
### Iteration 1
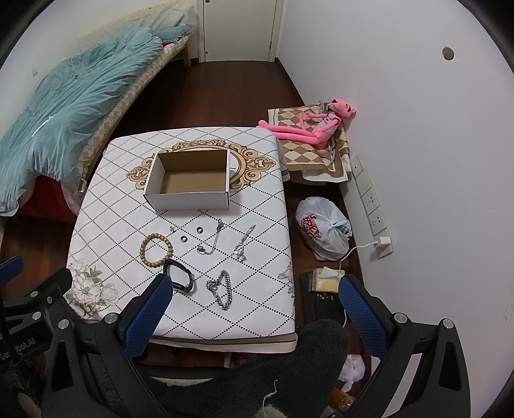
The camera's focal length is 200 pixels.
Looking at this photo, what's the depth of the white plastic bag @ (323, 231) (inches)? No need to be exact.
29 inches
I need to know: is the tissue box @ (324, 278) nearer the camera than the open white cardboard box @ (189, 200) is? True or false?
False
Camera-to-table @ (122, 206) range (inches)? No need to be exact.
17 inches
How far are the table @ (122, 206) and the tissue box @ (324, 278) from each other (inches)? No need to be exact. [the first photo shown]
29 inches
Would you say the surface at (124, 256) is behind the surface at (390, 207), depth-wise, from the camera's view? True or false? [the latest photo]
False

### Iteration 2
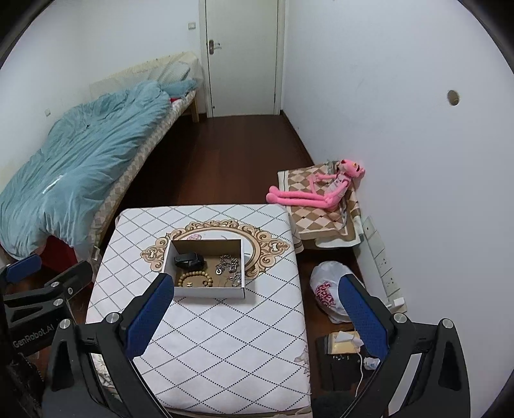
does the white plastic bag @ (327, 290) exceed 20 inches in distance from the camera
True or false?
True
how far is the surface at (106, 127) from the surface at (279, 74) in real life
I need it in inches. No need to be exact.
76 inches
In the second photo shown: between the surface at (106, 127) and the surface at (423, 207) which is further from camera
The surface at (106, 127)
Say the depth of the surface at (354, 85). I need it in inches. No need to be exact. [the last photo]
28 inches
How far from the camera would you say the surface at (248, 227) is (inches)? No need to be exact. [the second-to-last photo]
17 inches
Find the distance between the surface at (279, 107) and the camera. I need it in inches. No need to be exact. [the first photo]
54 inches
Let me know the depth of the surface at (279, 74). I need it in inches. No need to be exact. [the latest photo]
75 inches
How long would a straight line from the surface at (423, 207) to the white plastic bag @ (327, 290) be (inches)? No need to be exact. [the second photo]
18 inches
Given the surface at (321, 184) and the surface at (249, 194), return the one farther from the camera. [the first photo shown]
The surface at (321, 184)
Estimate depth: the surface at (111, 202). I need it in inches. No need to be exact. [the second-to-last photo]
17 inches
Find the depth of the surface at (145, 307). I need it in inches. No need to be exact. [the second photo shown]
3 inches
